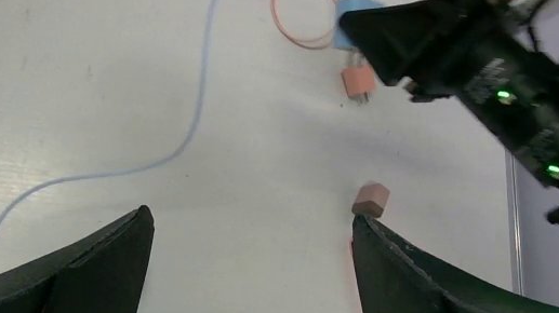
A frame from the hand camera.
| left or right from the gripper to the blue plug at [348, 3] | right |
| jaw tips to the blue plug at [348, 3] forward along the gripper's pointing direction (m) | 0.251 |
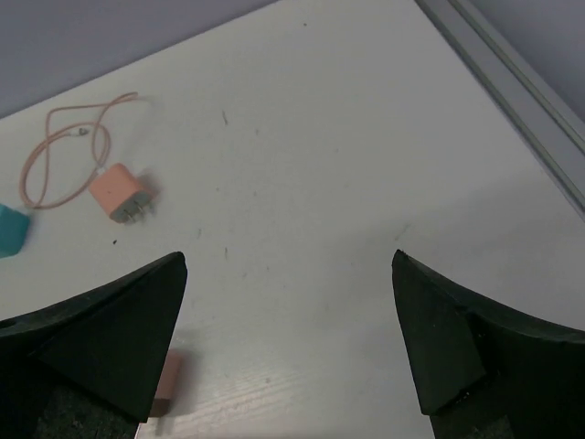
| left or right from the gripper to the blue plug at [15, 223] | left |
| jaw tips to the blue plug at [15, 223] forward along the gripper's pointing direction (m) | 0.155 |
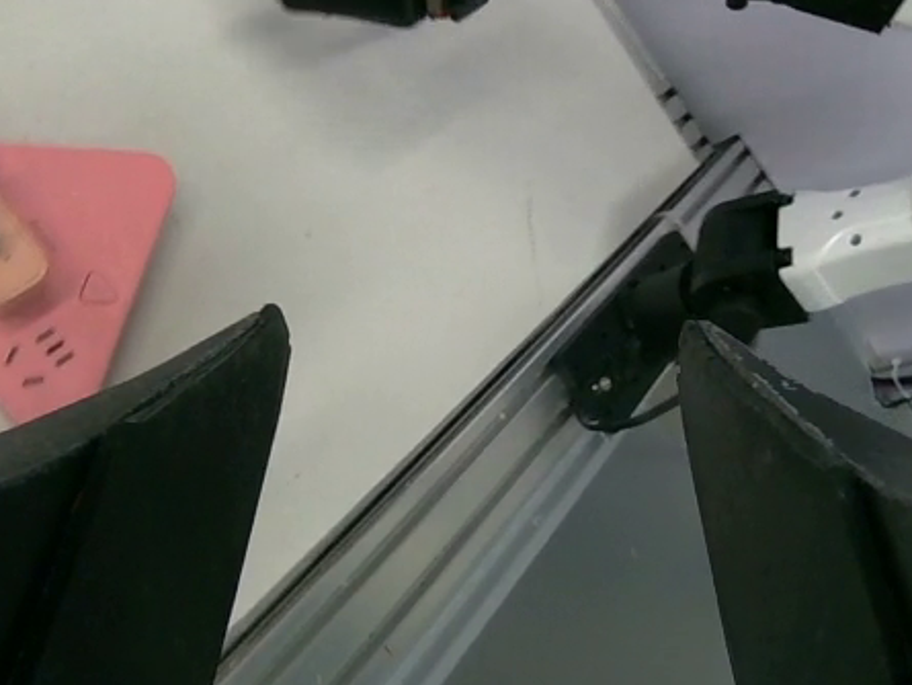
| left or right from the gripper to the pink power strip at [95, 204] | left |
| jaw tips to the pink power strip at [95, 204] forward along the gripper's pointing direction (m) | 0.157 |
